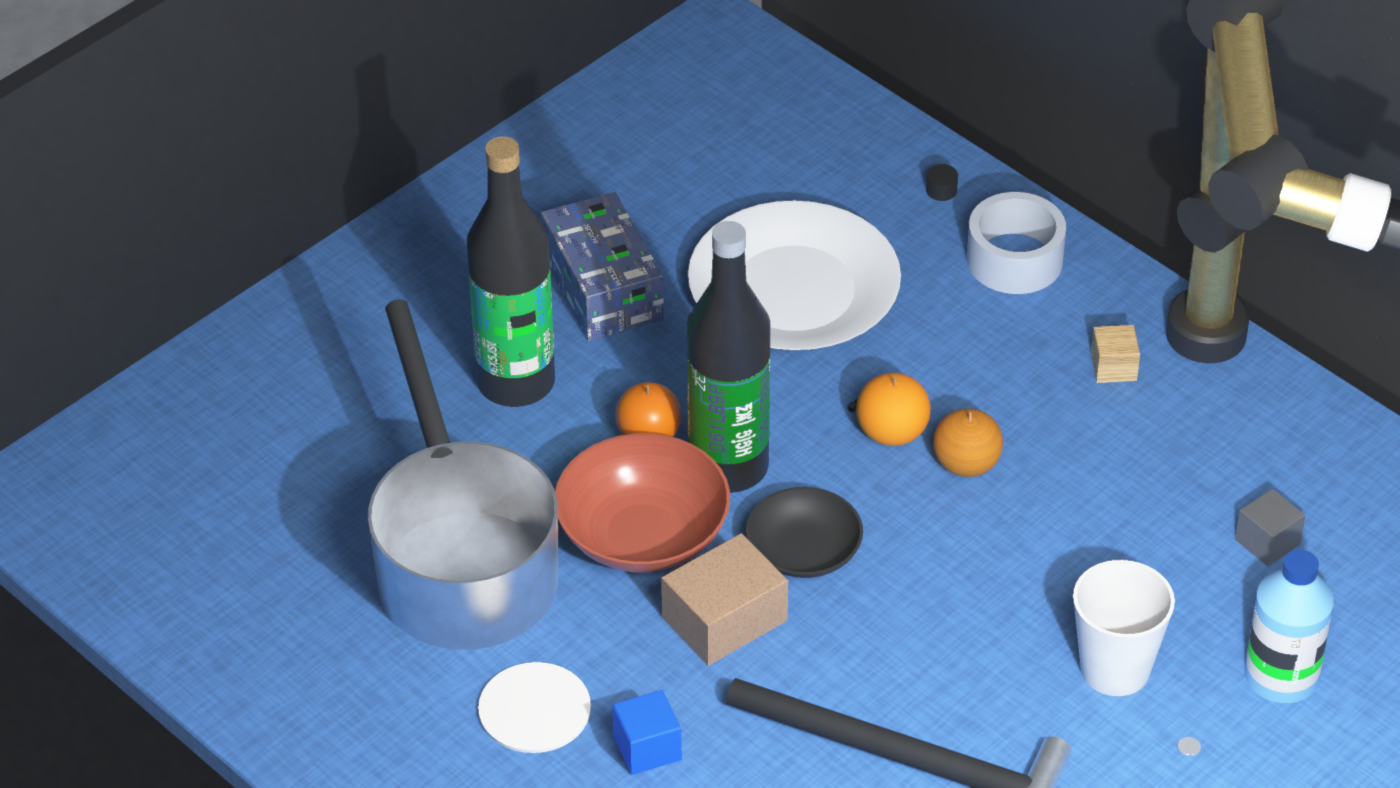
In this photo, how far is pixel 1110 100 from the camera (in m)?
3.697

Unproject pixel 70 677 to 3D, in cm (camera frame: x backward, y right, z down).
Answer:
(-373.5, -64.2, 28.9)

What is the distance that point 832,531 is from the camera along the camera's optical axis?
11.091 ft

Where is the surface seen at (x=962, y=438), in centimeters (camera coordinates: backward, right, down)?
(-339.2, 24.3, 4.1)

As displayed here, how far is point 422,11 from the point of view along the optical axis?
3.581 meters

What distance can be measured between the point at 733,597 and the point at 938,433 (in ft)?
0.935

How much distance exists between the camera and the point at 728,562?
3.286m

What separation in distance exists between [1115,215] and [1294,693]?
722 mm

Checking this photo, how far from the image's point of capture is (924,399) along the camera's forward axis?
343.2 centimetres

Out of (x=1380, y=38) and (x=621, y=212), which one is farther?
(x=621, y=212)

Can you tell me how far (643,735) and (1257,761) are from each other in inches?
21.19

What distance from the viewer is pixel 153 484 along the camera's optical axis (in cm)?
343.2

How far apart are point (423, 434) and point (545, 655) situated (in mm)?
238

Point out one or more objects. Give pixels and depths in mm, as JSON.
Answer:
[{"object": "bowl", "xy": [642, 501], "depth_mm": 3408}, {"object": "box", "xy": [603, 266], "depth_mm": 3542}]

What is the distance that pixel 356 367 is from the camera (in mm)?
3535

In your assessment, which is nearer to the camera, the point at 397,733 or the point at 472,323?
the point at 397,733

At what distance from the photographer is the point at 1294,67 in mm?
3468
